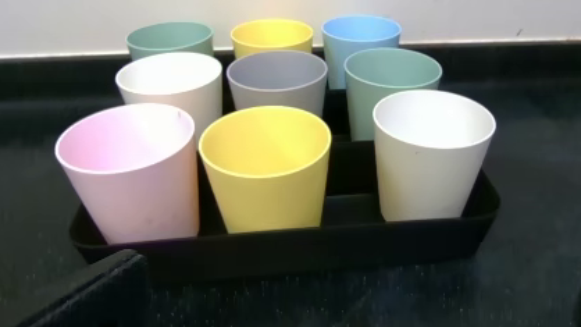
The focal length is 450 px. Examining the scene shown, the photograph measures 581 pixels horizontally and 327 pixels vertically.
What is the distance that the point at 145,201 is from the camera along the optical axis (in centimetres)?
26.4

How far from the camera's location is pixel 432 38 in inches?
19.34

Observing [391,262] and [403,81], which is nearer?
[391,262]

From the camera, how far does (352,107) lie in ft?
1.230

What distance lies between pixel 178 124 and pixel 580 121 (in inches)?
16.13

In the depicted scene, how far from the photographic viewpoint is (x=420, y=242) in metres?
0.284

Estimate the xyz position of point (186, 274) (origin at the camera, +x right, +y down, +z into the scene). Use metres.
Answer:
(-0.063, 0.069, 0.290)

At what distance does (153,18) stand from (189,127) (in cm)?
25.1

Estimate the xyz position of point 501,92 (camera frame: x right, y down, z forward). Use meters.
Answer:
(0.252, -0.085, 0.513)

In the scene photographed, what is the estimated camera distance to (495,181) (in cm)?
36.5

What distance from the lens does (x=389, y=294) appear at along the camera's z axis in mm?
277

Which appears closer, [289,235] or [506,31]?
[289,235]

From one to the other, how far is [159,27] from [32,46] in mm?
154

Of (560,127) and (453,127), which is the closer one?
(453,127)

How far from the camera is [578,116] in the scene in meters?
0.461

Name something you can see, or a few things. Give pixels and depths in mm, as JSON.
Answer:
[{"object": "black tray", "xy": [320, 244], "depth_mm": 280}]

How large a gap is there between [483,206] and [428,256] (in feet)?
0.165

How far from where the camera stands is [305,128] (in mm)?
294
